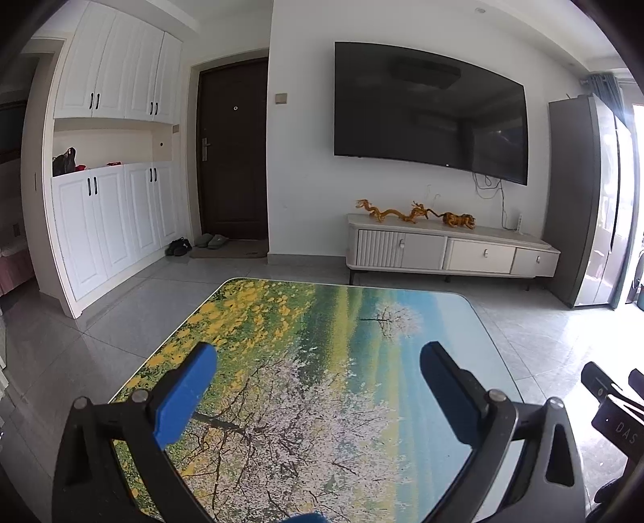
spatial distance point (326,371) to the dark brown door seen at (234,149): 96.6 inches.
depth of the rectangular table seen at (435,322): 17.0 inches.
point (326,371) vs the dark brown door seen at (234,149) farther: The dark brown door seen at (234,149).
